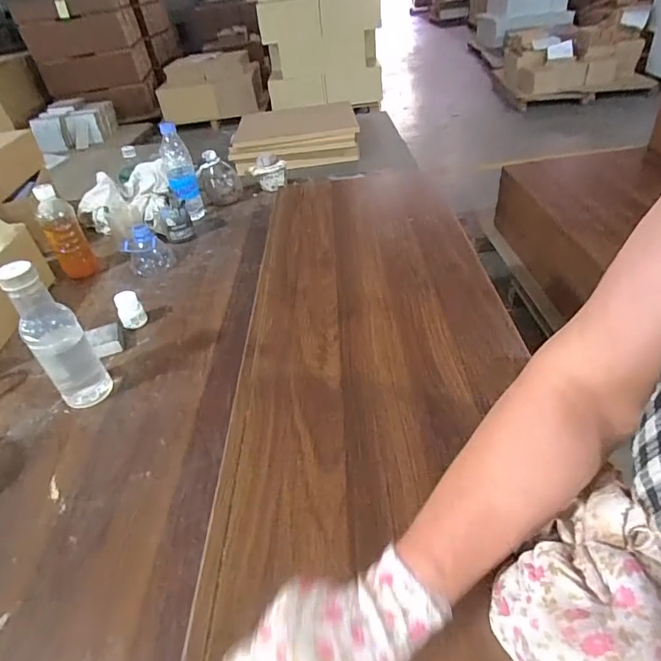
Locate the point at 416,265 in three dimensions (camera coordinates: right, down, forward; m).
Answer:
(0.136, -0.102, 0.713)

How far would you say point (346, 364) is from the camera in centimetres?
55.2

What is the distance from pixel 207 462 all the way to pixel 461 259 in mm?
464

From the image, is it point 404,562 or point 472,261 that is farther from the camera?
point 472,261

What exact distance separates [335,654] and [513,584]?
0.133 meters

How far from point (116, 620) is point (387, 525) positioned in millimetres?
262

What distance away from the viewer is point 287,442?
475mm

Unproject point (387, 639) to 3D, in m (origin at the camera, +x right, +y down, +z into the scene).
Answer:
(0.036, 0.196, 0.288)

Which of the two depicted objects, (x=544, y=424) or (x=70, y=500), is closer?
(x=544, y=424)

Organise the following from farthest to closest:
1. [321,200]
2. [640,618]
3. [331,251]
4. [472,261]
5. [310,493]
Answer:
[321,200], [331,251], [472,261], [310,493], [640,618]

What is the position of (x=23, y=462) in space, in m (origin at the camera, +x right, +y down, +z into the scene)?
(-0.378, 0.163, 0.560)

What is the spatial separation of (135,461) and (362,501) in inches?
11.39

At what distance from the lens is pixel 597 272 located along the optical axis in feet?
6.134

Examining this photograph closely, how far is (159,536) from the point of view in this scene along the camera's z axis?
1.544ft

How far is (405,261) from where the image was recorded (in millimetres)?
727

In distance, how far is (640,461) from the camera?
10.55 inches

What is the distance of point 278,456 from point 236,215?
72.9 centimetres

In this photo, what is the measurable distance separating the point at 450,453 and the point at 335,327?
9.39 inches

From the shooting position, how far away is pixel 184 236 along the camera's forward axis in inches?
38.45

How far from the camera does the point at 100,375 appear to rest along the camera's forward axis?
64.6 centimetres

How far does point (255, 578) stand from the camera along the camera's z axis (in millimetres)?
371

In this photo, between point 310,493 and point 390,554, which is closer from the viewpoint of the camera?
point 390,554

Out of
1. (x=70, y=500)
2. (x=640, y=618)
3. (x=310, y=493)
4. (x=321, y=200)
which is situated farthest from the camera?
(x=321, y=200)
